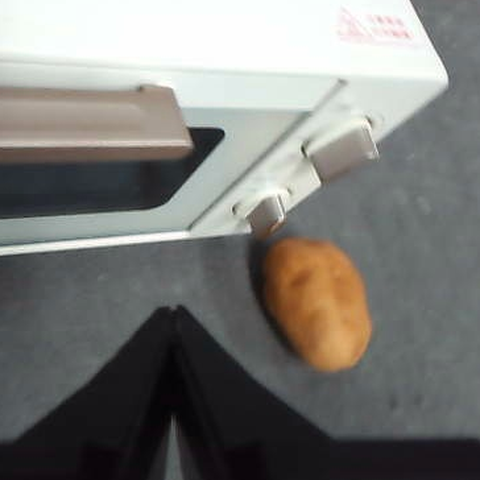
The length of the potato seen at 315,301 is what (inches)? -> roughly 3.7 inches
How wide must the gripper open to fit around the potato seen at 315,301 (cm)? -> roughly 6.4 centimeters
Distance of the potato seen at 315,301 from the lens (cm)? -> roughly 39.7 centimeters
